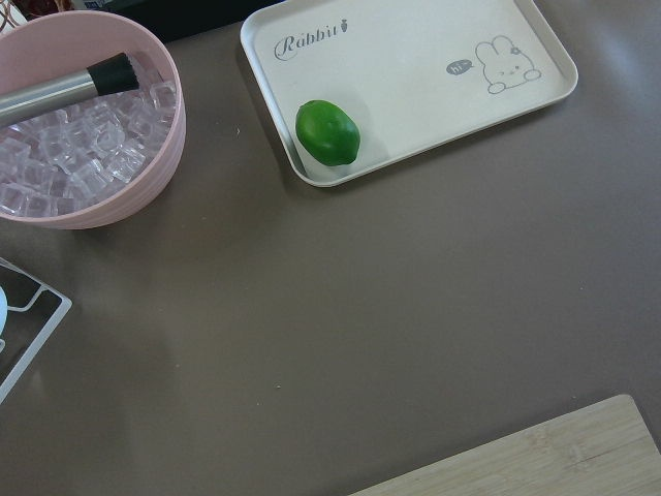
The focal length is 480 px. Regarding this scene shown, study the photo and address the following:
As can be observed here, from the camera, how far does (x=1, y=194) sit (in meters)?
0.39

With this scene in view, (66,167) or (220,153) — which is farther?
(220,153)

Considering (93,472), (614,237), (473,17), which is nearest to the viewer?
(93,472)

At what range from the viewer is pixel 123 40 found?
42.5 centimetres

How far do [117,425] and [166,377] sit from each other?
55 mm

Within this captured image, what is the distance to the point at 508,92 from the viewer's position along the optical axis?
492mm

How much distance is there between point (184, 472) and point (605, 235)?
42.5 centimetres

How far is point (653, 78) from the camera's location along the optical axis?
493mm

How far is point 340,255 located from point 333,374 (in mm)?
107

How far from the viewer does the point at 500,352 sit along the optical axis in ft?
1.36

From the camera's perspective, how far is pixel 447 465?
0.38 metres

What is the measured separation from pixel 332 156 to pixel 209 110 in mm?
151

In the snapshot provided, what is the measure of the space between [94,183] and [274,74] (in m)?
0.22

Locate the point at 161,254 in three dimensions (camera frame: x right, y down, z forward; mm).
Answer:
(-159, 4, 452)

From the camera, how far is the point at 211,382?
0.41m

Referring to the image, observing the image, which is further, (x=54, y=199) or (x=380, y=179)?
(x=380, y=179)

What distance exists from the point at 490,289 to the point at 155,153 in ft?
1.03

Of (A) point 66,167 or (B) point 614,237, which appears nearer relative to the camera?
(A) point 66,167

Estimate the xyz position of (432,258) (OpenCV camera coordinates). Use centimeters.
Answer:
(9.3, 0.7, 44.2)

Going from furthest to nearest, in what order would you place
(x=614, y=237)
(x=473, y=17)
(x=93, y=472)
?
(x=473, y=17), (x=614, y=237), (x=93, y=472)

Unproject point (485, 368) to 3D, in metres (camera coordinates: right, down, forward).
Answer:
(0.132, 0.100, 0.410)

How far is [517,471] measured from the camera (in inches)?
14.68

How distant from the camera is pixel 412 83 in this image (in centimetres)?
49.9
